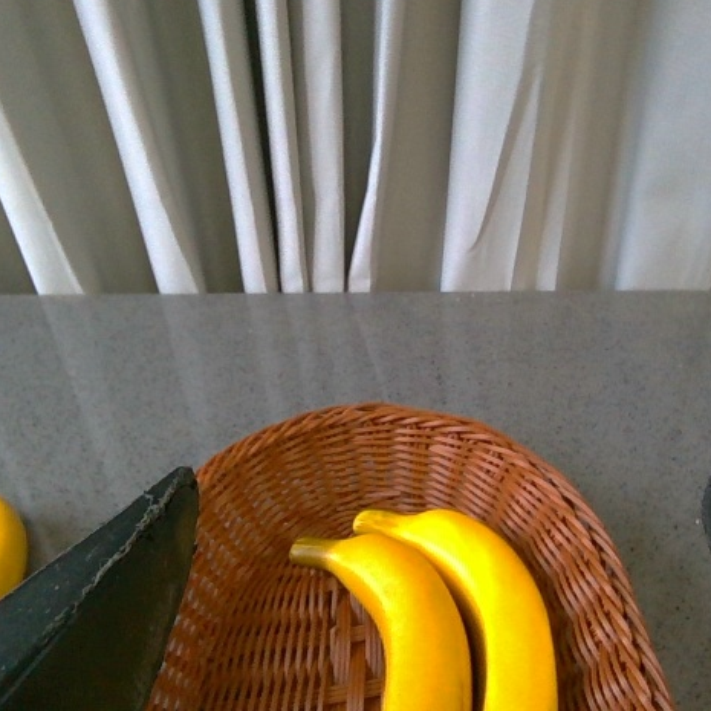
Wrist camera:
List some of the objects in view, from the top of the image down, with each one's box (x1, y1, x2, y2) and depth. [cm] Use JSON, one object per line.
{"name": "brown wicker basket", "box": [150, 404, 673, 711], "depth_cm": 30.9}
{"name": "yellow banana", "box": [353, 509, 558, 711], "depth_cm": 27.0}
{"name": "yellow banana", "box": [289, 535, 472, 711], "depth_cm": 26.8}

